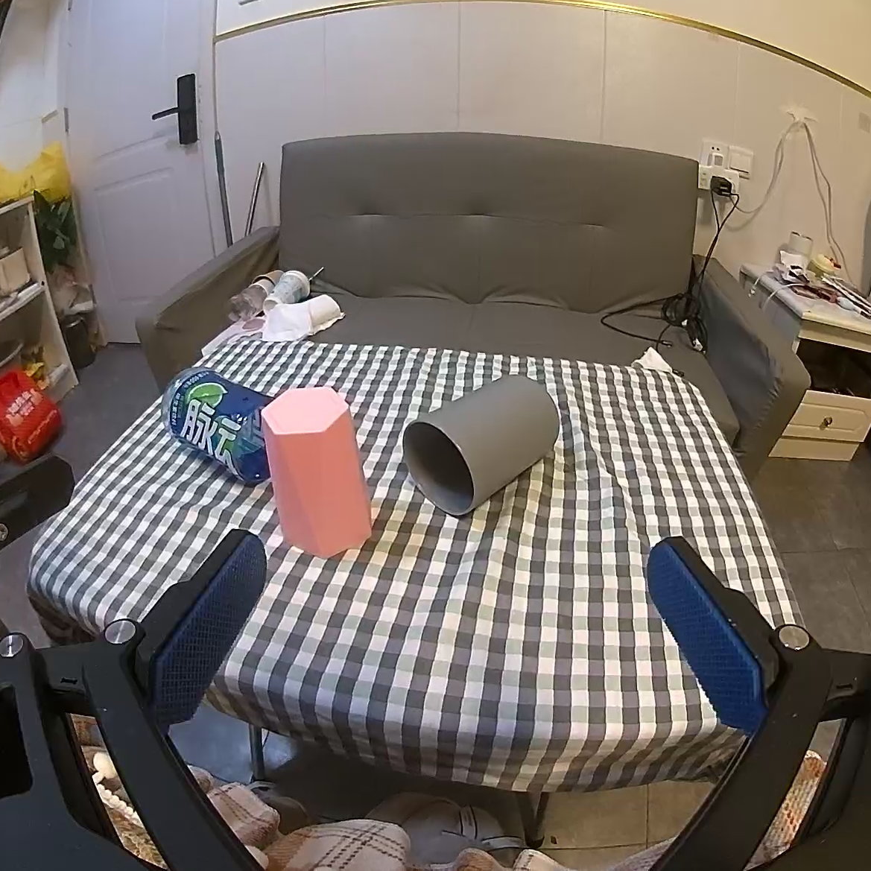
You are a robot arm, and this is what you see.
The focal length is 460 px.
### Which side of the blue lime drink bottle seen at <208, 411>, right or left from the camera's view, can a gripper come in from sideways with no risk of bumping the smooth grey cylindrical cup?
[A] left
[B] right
A

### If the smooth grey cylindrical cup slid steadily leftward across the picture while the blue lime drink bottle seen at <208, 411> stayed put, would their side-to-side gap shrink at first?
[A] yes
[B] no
A

